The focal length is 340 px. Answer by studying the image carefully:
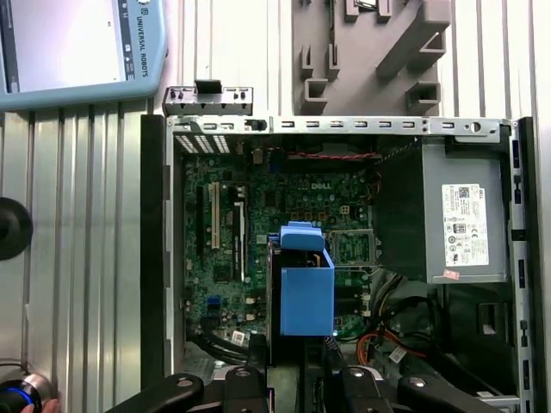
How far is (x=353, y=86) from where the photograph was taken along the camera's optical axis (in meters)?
0.478

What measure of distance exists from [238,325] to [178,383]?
350 mm

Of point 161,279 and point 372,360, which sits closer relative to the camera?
point 161,279

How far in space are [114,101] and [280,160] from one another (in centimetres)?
24.6

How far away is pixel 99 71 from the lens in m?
0.438

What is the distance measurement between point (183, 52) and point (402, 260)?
15.65 inches

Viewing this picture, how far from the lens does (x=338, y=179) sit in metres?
0.460

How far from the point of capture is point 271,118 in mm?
301

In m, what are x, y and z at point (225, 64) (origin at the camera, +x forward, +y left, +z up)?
(0.475, 0.070, 0.204)

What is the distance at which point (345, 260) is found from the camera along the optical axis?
452 mm

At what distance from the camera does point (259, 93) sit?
1.557ft

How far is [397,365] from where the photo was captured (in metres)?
0.416

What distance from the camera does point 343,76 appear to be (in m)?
0.478

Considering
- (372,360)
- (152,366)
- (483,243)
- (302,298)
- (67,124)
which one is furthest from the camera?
(67,124)

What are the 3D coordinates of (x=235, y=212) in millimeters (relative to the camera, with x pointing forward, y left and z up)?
(387, 46, -3)

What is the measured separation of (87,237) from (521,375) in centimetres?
51.4

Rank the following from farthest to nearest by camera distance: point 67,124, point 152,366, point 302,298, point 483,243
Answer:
point 67,124, point 483,243, point 152,366, point 302,298

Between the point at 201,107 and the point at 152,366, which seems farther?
the point at 201,107

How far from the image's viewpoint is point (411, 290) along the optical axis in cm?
46.5

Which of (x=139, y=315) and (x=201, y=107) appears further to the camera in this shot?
(x=139, y=315)

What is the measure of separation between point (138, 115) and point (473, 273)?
44.6cm

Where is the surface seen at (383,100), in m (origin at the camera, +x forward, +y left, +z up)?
(0.479, -0.152, 0.156)

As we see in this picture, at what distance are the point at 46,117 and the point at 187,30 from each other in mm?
228
